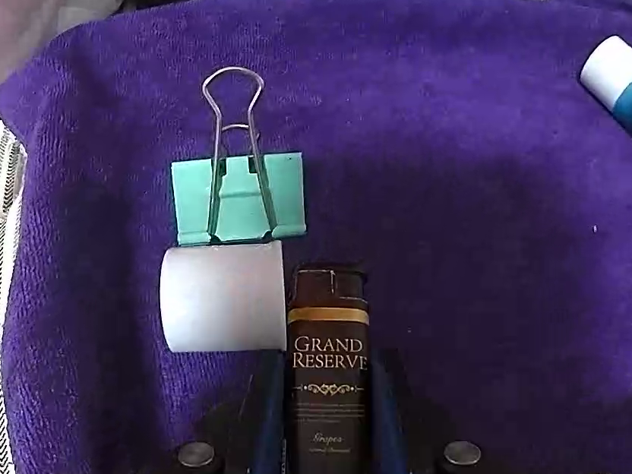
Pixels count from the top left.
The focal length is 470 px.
### Hey, how wide's the white tape roll at x=221, y=296 (m)? Reply in plain English.
Around 0.031 meters, I'd say.

### If I'm looking through this camera, how far away is the white tape roll at x=221, y=296 (m)? Reply in plain English.
Roughly 0.111 meters from the viewpoint.

### Give me the depth of the purple cloth at x=542, y=293. Give it in m. Reply in plain English.
Maybe 0.150 meters.

